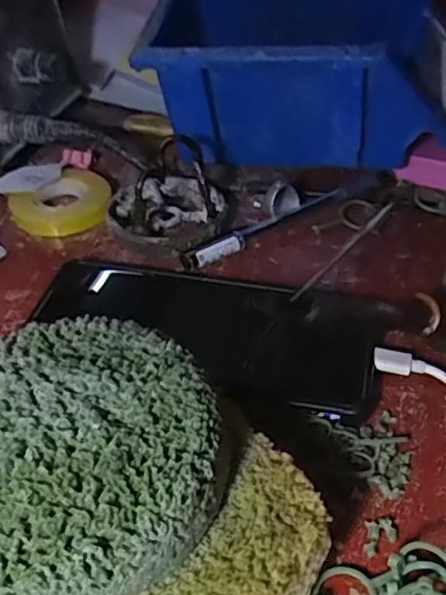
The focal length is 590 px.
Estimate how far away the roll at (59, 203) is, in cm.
35.2
